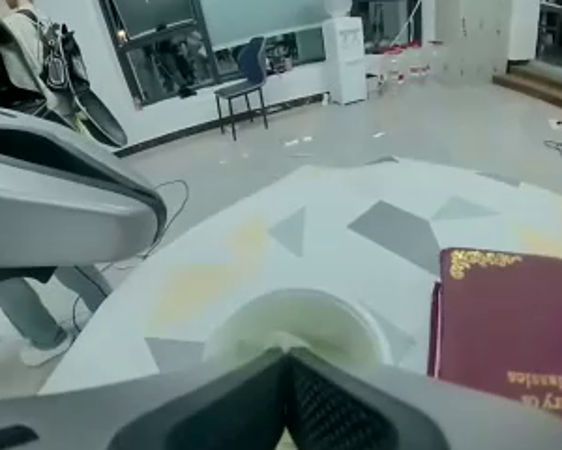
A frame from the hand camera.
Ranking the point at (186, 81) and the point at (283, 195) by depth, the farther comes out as the point at (186, 81).
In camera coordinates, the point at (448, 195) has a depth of 29cm.
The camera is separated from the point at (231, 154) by 226cm.
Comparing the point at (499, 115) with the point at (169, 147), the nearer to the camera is the point at (499, 115).
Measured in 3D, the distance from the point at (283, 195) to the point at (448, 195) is 20cm.
